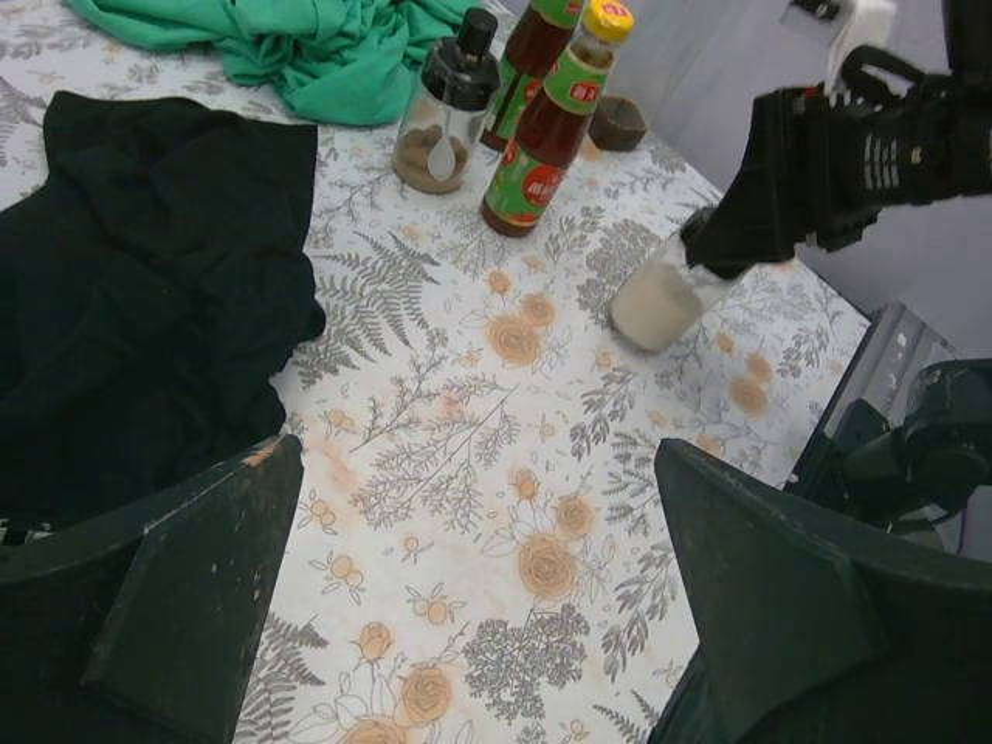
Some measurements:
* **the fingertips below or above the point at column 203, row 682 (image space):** above
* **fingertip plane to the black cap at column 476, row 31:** 37 centimeters
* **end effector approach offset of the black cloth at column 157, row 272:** 17 centimeters
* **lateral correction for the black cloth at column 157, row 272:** left
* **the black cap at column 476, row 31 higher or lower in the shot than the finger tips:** higher
